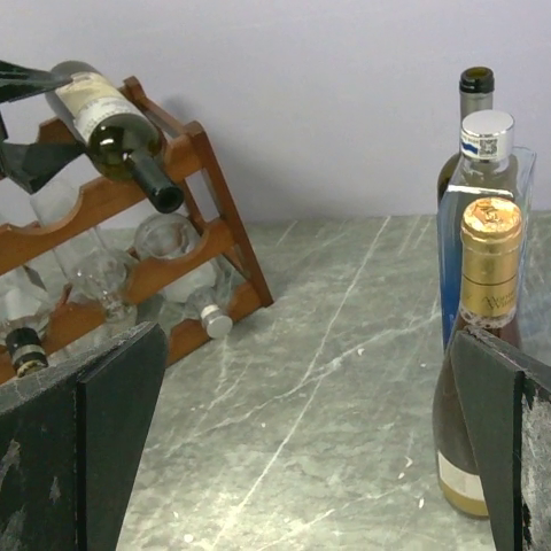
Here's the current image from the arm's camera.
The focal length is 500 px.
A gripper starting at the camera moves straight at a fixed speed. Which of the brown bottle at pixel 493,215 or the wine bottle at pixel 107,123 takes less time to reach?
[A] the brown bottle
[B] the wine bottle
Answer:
A
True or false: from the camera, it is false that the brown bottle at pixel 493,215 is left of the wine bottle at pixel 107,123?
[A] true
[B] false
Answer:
A
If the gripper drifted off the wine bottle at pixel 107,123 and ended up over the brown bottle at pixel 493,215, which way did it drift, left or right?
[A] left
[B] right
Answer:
B
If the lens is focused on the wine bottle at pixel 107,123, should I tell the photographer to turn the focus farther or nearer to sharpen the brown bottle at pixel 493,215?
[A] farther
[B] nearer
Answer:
B
